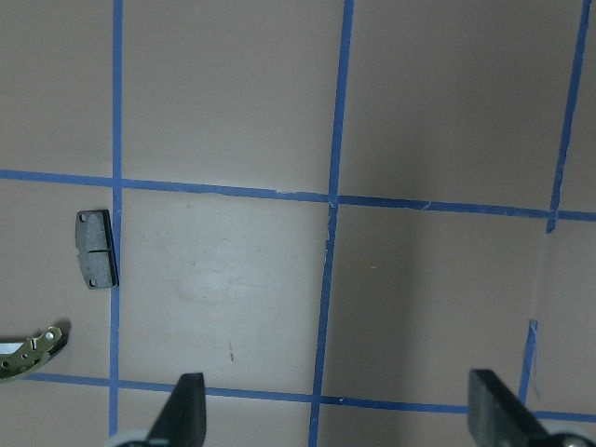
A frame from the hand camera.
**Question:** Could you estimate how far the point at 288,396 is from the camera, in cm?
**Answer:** 51.2cm

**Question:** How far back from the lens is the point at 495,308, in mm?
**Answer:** 492mm

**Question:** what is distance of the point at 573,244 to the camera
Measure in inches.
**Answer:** 18.9in

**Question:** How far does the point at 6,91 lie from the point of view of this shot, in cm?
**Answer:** 46.7cm

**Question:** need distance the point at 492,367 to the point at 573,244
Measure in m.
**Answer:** 0.167m

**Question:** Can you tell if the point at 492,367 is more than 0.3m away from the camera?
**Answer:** yes

